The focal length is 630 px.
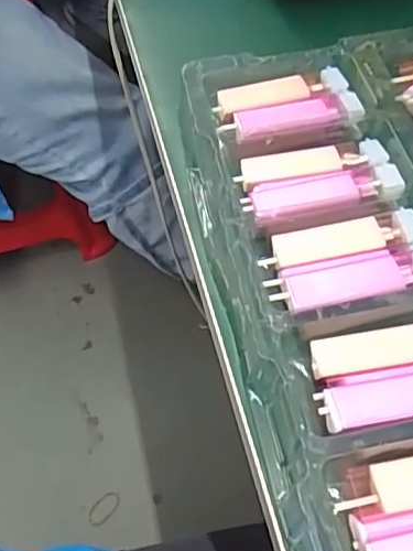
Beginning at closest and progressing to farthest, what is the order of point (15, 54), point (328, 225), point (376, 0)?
point (328, 225) < point (376, 0) < point (15, 54)

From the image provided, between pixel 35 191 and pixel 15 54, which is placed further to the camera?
pixel 35 191

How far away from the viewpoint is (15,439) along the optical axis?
1223 mm

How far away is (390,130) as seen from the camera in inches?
12.40

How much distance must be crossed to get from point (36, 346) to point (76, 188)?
1.373 feet

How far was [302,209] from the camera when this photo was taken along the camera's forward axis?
11.34 inches

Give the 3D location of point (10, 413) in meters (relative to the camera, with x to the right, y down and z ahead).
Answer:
(-0.376, 0.263, 1.224)

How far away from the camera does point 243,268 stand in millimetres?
267

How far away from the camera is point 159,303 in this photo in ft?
3.91

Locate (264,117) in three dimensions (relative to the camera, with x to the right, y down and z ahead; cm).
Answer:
(3.0, -8.2, 32.2)

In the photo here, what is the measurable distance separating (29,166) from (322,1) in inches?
21.65

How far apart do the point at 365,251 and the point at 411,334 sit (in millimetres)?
42

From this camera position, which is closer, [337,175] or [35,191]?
[337,175]

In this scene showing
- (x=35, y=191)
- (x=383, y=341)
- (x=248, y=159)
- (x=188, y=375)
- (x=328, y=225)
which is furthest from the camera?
(x=188, y=375)

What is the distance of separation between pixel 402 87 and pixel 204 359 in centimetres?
87.0

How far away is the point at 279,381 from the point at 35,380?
41.06 inches

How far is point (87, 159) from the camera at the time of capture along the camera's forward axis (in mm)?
853

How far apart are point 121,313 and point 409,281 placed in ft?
3.16

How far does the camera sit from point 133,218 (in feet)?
2.88

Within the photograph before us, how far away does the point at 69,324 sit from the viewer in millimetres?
1175

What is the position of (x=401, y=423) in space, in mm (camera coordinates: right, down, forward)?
(70, 53, 234)

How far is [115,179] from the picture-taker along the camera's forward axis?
0.86 metres

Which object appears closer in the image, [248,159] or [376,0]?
[248,159]
